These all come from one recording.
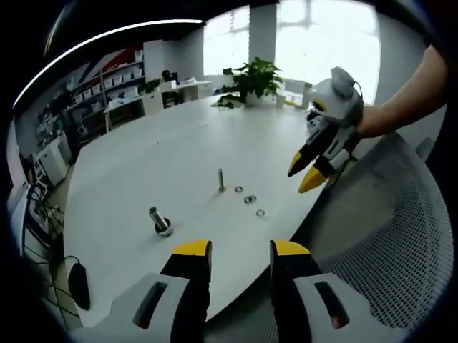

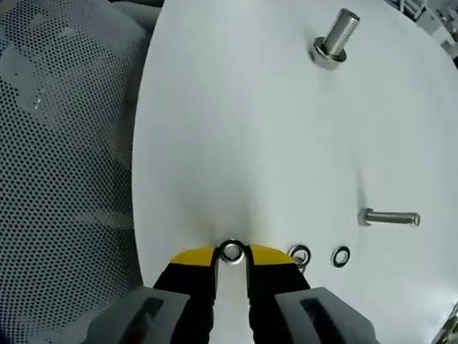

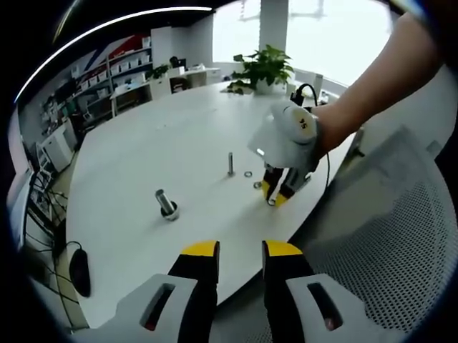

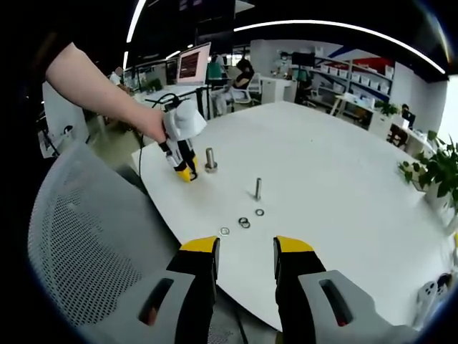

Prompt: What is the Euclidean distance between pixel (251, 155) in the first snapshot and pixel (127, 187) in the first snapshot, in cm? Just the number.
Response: 40.1

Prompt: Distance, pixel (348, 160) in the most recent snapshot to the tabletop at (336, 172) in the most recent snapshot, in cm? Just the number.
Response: 11.9

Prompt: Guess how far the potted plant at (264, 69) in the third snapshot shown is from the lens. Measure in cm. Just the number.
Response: 75.9

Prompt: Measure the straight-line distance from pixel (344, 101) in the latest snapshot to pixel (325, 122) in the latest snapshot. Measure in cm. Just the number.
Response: 444.7

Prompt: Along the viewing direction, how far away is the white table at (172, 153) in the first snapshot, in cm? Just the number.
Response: 49.4

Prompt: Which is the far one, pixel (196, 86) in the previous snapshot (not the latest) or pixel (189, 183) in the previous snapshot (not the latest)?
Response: pixel (196, 86) in the previous snapshot (not the latest)

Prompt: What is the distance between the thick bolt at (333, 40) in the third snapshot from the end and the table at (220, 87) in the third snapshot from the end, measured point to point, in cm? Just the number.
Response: 11.8

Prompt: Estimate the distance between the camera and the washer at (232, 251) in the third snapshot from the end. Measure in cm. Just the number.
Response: 12.6

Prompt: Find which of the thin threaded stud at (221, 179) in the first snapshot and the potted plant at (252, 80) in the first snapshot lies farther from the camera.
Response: potted plant

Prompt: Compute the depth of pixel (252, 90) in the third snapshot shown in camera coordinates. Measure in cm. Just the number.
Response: 83.9

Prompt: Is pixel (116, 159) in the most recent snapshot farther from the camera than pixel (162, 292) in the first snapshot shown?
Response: Yes

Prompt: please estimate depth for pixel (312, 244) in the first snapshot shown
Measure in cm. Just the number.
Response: 24.6

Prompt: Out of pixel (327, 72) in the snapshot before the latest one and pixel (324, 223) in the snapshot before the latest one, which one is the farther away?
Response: pixel (327, 72) in the snapshot before the latest one

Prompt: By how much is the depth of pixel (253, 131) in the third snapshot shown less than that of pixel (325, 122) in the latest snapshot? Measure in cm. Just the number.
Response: 27.3

